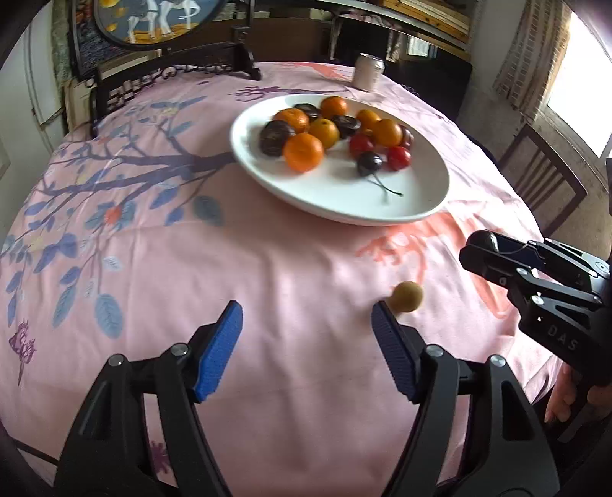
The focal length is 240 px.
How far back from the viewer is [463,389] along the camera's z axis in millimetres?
60

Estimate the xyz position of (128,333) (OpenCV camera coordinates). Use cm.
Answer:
(-12.9, 6.6, 12.5)

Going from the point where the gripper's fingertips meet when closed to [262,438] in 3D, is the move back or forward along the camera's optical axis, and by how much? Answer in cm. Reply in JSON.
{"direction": "back", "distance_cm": 2.7}

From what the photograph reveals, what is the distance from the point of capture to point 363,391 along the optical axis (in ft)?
0.423

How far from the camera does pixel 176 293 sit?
15.1cm

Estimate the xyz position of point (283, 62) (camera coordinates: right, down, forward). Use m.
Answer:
(-0.067, -0.535, 0.544)

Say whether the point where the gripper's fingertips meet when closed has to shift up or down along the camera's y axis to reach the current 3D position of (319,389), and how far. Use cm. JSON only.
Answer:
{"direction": "down", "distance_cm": 5.8}

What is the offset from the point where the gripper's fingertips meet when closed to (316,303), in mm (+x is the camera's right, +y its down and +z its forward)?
(8, 8, 33)

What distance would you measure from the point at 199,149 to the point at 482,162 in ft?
1.530

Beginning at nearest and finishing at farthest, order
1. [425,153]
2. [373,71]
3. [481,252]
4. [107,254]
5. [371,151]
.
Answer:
[481,252] < [107,254] < [371,151] < [425,153] < [373,71]

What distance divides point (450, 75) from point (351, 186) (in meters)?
1.721

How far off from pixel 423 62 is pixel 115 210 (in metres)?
2.340

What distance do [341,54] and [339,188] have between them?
120.41 inches

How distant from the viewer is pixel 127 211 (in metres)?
0.185

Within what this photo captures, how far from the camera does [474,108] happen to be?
3.489 feet

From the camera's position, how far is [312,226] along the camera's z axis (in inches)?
7.93

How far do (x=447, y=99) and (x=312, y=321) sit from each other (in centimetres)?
178.9

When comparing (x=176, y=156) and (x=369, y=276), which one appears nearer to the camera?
(x=369, y=276)

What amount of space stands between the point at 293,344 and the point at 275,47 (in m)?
1.239

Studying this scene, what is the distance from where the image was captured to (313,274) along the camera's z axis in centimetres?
17.6

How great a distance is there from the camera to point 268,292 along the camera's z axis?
6.42 inches

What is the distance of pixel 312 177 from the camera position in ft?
0.752

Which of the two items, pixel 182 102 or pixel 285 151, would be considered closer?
pixel 285 151

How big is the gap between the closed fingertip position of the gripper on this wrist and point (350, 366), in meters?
0.057

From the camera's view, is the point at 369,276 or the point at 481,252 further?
the point at 369,276

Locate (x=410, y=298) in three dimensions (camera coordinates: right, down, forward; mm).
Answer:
(77, 41, 157)

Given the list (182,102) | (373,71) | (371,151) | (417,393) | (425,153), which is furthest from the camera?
(373,71)
